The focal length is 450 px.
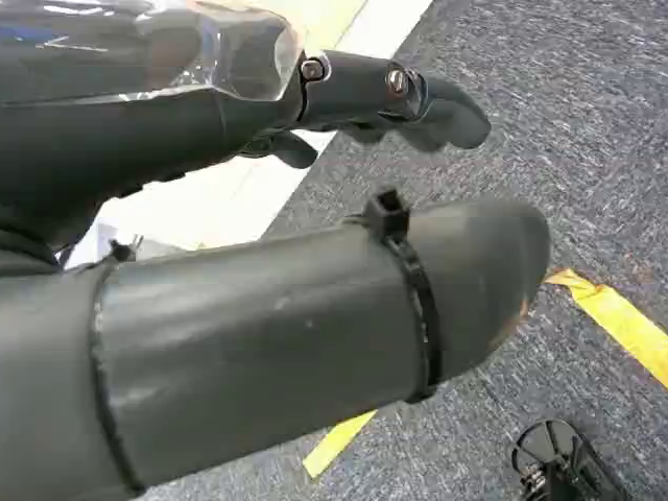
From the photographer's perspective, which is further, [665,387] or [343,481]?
[343,481]

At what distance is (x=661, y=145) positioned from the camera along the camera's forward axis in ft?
1.353

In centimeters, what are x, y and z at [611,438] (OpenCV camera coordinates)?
(25.7, 17.5, 39.2)

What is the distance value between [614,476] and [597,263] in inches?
7.86

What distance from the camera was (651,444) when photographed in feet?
1.202

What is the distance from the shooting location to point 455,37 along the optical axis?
25.74 inches

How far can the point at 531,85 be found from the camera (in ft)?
1.767

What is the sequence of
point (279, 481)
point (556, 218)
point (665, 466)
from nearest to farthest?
point (665, 466) < point (556, 218) < point (279, 481)

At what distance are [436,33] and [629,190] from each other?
15.94 inches

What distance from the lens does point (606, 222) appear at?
434 millimetres

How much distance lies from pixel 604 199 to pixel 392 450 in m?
0.396

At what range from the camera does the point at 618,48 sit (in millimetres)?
466

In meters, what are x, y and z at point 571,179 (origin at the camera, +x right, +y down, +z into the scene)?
(0.262, -0.079, 0.473)

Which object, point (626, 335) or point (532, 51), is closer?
point (626, 335)

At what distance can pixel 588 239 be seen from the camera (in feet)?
1.463

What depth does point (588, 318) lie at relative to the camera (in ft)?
1.412

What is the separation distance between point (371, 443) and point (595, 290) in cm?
35.2

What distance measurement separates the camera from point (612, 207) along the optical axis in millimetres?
434

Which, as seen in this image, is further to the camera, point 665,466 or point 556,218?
point 556,218

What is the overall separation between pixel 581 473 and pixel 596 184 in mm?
288

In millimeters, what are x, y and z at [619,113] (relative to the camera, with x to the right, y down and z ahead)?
(303, -146, 450)

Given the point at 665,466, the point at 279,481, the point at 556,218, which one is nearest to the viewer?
the point at 665,466

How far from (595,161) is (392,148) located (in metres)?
0.312
